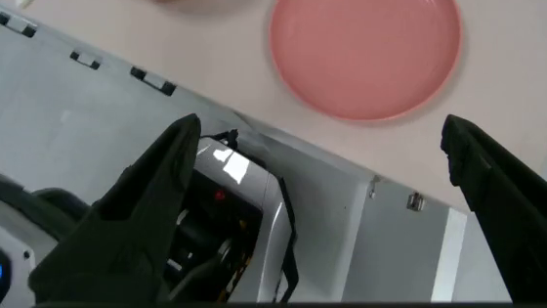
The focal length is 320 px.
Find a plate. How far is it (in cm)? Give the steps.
Pixel: (366, 34)
Endpoints: (268, 38), (460, 38)
Apparent span = 460 − 268 = 192 px
True span ≈ 17.7 cm
Depth = focal length × true span / apparent span = 320 × 17.7 / 192 = 29.5 cm
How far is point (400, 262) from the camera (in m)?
0.388
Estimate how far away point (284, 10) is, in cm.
31.3
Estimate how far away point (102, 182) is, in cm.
116.0
